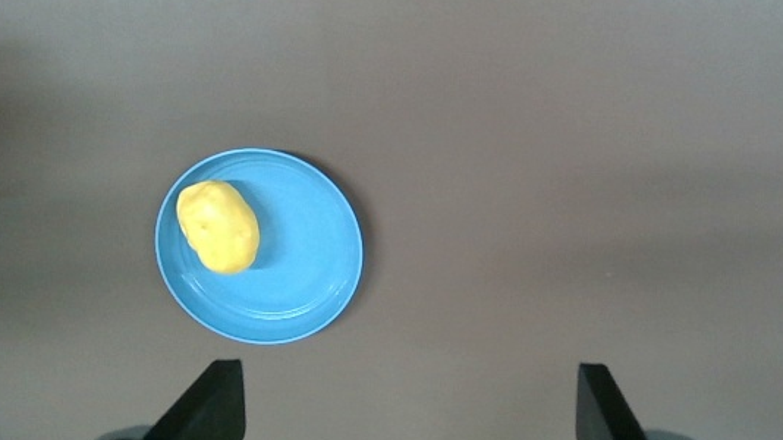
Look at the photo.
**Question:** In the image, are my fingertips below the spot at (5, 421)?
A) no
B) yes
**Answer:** A) no

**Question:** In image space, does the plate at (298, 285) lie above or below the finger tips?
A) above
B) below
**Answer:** A) above

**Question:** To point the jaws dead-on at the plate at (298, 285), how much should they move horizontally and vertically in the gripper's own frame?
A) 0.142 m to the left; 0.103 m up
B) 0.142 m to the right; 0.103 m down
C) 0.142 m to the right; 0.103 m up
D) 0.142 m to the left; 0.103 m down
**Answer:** D) 0.142 m to the left; 0.103 m down

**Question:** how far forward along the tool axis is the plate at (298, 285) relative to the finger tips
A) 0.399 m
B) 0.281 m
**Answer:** A) 0.399 m

